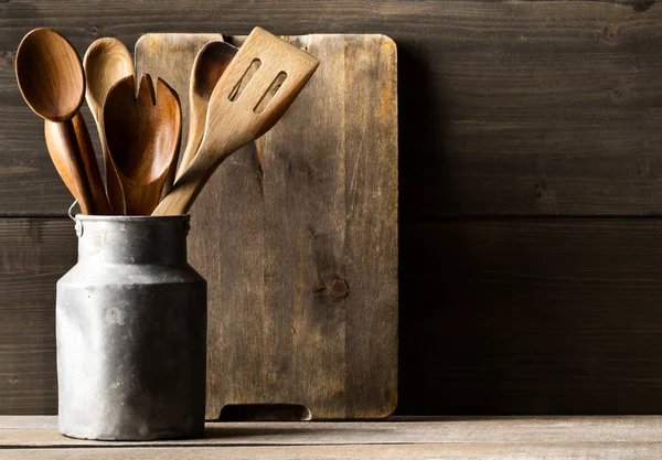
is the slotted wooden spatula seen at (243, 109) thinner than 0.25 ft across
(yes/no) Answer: Yes.
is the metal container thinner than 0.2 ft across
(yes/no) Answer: No.
